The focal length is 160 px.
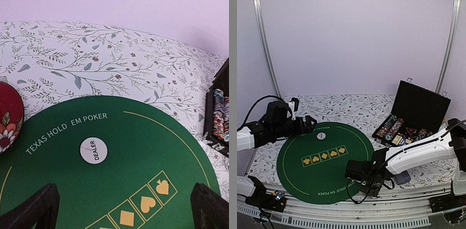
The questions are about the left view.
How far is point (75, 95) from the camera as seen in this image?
1.048 ft

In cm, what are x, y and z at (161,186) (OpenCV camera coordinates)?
(8.6, 13.6, 27.5)

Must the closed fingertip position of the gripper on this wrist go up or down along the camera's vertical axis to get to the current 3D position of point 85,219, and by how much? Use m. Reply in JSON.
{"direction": "down", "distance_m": 0.112}

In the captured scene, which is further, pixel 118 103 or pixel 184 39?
pixel 184 39

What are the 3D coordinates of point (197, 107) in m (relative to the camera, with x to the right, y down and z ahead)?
(0.230, -0.018, 0.413)

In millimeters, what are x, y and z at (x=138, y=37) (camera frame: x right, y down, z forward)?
(76, -254, 494)

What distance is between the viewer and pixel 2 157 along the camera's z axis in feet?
0.72

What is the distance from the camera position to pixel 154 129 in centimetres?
33.3

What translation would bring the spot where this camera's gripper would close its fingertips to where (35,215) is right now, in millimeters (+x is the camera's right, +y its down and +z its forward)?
(-48, 2, -26)

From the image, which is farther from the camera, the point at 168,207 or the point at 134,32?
the point at 134,32

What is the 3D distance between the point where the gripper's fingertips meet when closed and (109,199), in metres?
0.17

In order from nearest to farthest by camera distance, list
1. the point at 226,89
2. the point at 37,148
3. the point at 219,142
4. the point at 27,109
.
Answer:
the point at 37,148 < the point at 27,109 < the point at 219,142 < the point at 226,89

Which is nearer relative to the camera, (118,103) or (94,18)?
(118,103)

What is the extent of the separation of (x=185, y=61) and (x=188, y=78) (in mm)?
91

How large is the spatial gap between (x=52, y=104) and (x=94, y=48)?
0.656 ft

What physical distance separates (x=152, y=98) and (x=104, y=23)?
0.30 m

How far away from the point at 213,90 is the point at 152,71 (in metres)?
0.20

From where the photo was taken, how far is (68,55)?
1.200 ft

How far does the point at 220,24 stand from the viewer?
509 mm

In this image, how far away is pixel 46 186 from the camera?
0.09 meters

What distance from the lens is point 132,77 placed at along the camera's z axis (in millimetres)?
390

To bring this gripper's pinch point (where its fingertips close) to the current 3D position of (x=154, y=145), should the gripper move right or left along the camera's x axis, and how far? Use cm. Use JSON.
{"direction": "right", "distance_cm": 7.3}

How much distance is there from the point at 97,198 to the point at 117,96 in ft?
0.68

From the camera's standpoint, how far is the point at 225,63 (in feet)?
1.34

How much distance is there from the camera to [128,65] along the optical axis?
0.41 meters

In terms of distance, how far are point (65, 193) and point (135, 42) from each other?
1.481 feet

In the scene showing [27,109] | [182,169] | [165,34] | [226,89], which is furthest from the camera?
[165,34]
